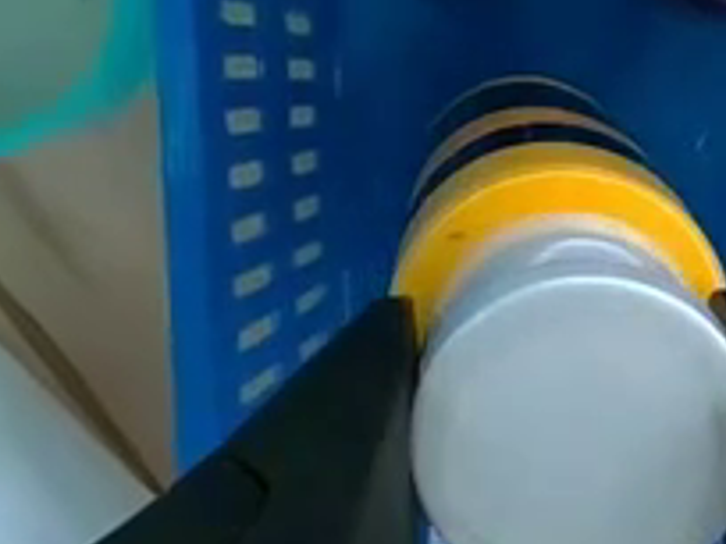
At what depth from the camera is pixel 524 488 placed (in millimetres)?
89

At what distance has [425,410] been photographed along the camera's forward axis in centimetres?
8.9

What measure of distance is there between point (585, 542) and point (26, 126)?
137 mm

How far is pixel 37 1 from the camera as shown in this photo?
0.638ft

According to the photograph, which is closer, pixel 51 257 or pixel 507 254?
pixel 507 254

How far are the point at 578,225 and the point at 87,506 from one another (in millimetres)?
107

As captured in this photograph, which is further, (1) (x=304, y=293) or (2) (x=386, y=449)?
(1) (x=304, y=293)

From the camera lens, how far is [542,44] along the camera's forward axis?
185 millimetres

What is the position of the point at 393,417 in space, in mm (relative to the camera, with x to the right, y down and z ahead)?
(2, 10, 82)

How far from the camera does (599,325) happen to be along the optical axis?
0.280 ft

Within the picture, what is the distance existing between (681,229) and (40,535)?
0.10 m

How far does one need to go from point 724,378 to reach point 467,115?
0.265 feet

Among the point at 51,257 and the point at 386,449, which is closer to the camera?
the point at 386,449

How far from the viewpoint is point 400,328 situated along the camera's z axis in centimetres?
9.9

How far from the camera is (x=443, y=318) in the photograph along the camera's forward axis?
0.316 feet

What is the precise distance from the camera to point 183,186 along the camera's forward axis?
13.4cm

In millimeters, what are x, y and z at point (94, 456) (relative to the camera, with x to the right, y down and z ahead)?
(-43, 29, 196)
